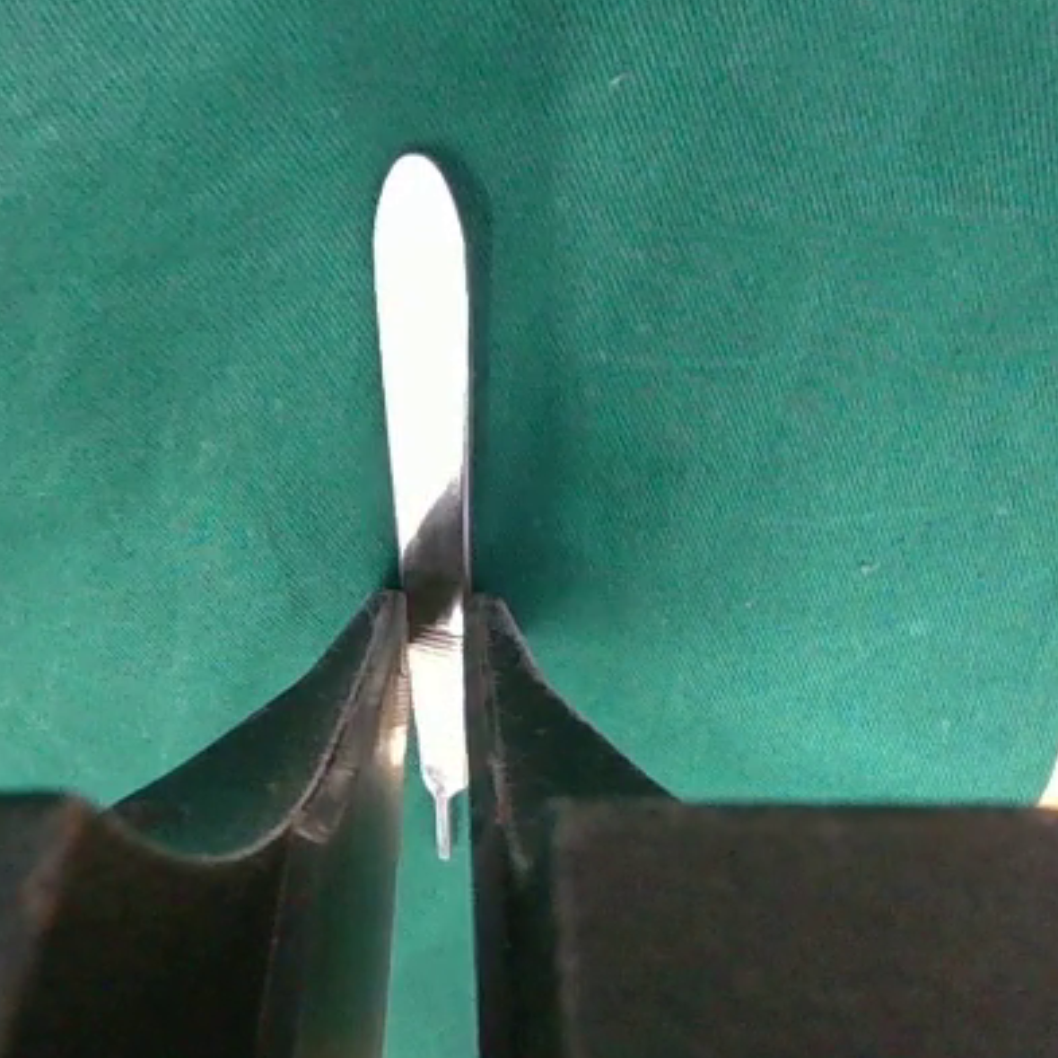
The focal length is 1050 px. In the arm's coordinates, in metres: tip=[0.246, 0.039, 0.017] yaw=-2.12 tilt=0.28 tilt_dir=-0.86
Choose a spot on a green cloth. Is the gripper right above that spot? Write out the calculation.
Green cloth: at (876, 170)
Where the gripper would land: (437, 626)
Gap right in the image ≈ 0.050 m
Gap up in the image ≈ 0.064 m
Image right, in the arm's axes = (cos(yaw), sin(yaw)) = (cos(-2.12), sin(-2.12)) = (-0.522, -0.853)
Image up, in the arm's axes = (-sin(yaw), cos(yaw)) = (0.853, -0.522)
Move = gap right × image right + gap up × image up = 0.050 × (-0.522, -0.853) + 0.064 × (0.853, -0.522) = (0.028, -0.076) m
New position = tip + move = (0.246, 0.039) + (0.028, -0.076) = (0.274, -0.037) m
Length of the move = √(0.028² + (-0.076)²) = 0.081 m
Lined up (within 0.02 m)? 0.081 ≥ 0.02, so no
